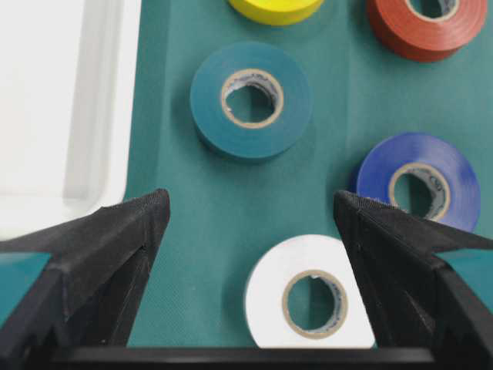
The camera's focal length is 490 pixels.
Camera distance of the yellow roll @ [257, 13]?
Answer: around 30.5 cm
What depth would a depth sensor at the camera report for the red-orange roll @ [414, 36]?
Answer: around 30.2 cm
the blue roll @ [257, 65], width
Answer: around 7.1 cm
